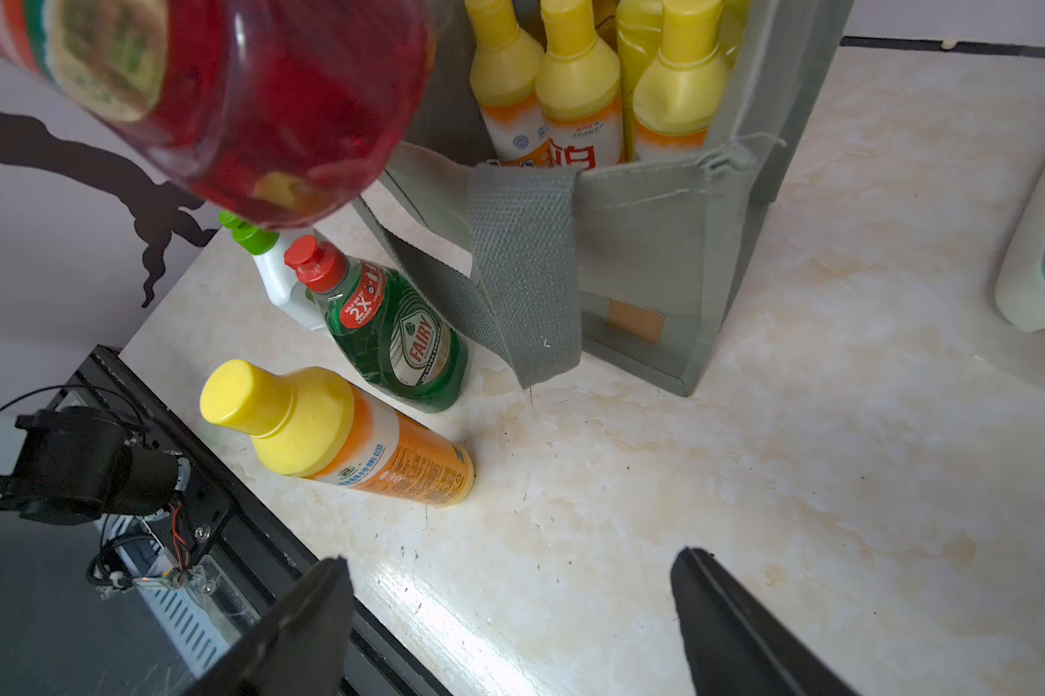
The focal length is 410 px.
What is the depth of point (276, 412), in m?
0.19
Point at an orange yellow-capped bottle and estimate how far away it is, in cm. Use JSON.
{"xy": [326, 433], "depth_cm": 20.2}
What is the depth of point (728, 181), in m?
0.13
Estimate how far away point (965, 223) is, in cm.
34.4
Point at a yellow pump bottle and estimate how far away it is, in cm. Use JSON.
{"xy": [578, 93], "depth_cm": 24.7}
